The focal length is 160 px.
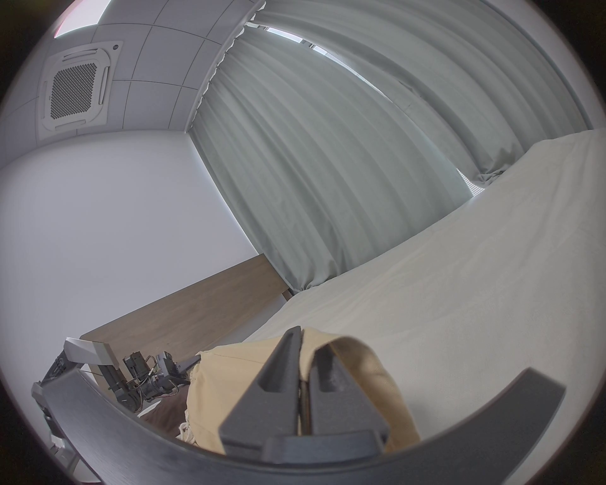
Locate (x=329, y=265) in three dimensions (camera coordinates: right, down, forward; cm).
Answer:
(18.6, 15.2, 112.5)

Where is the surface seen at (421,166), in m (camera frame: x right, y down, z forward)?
(0.608, -0.389, 0.677)

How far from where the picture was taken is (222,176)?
57.82 inches

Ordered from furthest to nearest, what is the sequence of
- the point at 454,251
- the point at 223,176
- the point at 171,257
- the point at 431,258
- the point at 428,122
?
1. the point at 223,176
2. the point at 171,257
3. the point at 428,122
4. the point at 431,258
5. the point at 454,251

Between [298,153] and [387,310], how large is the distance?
1031 millimetres

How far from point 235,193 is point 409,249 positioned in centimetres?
143.2

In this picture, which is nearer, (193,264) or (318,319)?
(318,319)

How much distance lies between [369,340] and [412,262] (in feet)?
1.13

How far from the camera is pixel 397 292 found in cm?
40.4

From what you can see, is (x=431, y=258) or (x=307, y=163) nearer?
(x=431, y=258)

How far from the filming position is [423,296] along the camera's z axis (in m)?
0.31

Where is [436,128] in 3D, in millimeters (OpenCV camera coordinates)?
(669, -569, 563)

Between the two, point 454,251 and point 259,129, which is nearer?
point 454,251

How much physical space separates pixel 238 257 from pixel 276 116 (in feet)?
3.85

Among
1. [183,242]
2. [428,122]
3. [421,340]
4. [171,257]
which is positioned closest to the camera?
[421,340]

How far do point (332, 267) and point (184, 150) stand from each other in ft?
6.95

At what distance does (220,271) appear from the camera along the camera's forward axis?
46.97 inches

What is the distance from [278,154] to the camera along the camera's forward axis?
1123mm

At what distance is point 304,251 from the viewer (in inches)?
48.70

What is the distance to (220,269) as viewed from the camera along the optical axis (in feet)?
3.94

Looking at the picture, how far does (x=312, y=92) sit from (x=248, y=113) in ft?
2.10

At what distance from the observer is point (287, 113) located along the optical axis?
964 millimetres

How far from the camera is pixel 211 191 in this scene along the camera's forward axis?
1.53 m
